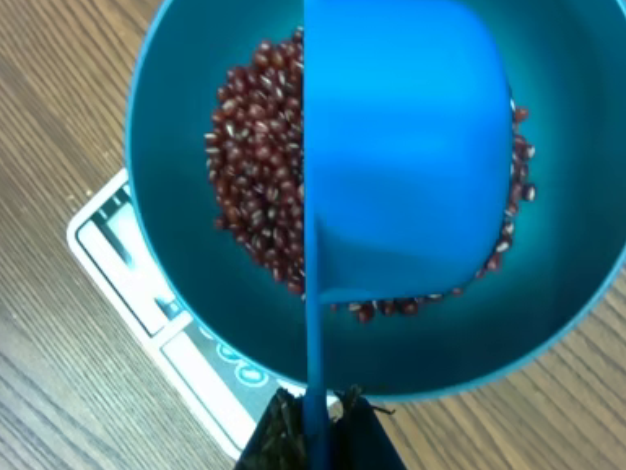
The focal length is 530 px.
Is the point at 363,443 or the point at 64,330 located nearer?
the point at 363,443

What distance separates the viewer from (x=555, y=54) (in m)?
0.19

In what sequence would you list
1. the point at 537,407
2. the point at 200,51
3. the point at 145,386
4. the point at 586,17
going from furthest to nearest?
the point at 145,386
the point at 537,407
the point at 200,51
the point at 586,17

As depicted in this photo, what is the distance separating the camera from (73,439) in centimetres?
29.3

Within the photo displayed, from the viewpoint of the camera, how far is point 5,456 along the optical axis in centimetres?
30.0

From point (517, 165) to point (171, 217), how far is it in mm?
138

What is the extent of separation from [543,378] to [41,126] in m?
0.30

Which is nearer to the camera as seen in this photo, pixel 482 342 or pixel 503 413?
pixel 482 342

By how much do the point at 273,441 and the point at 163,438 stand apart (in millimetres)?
241

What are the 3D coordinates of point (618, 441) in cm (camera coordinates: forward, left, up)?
(25.1, -15.0, -10.1)

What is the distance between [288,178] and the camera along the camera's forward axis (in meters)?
0.22

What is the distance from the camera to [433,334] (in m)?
0.20

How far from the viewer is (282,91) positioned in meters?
0.21

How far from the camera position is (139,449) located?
28.8cm

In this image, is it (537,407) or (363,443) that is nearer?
(363,443)

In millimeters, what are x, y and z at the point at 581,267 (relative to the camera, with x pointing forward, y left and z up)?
(171, -89, -11)

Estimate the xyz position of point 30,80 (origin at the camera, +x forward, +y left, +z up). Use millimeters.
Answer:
(295, 155, 85)

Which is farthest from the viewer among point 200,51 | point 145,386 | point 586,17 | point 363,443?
point 145,386

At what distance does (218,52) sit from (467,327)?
143 millimetres

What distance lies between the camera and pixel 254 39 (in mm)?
218

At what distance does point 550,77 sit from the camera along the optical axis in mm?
196

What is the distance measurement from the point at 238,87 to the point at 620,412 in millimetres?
236

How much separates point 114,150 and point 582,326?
0.26 m
